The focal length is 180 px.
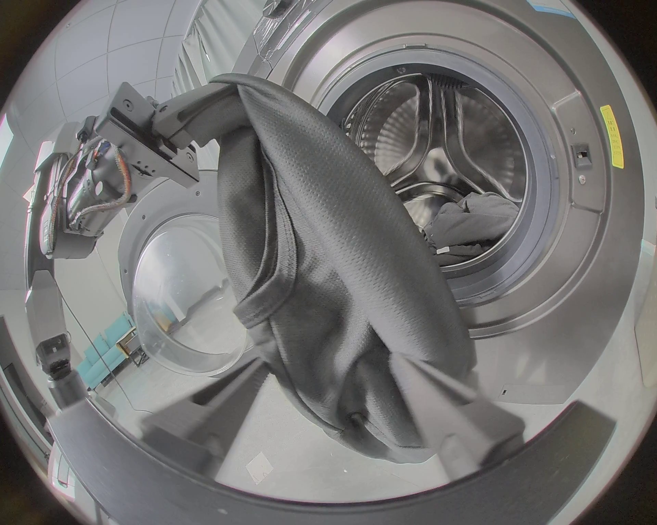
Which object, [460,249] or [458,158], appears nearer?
[460,249]

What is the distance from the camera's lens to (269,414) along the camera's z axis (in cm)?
46.5

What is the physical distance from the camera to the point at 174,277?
27.4cm

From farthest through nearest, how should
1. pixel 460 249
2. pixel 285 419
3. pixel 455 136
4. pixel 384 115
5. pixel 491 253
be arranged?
pixel 285 419, pixel 384 115, pixel 455 136, pixel 460 249, pixel 491 253

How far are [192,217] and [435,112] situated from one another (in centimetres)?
54.1

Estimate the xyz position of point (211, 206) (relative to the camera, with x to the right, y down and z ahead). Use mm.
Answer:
(-201, -94, 265)

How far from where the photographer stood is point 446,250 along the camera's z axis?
26.0cm

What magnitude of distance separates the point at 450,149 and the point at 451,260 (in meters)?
0.263

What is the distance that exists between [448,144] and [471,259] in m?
0.272

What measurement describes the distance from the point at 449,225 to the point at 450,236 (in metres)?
0.019

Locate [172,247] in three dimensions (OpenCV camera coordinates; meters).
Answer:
(-0.284, -0.026, 0.259)

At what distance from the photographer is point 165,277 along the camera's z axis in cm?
26.7

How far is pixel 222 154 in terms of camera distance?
3.80 inches

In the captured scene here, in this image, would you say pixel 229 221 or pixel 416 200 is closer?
pixel 229 221

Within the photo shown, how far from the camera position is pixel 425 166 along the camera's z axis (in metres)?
0.373

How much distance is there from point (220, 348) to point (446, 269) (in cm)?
46.9

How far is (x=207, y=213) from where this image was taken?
10.45 inches

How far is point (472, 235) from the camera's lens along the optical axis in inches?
8.80

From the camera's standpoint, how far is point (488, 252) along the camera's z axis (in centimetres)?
20.3

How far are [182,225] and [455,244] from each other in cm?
46.6

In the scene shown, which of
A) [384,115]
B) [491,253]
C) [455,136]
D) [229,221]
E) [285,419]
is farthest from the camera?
[285,419]

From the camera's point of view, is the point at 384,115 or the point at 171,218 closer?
the point at 171,218

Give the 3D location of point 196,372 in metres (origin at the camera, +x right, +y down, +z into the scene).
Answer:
(-0.265, 0.222, 0.269)
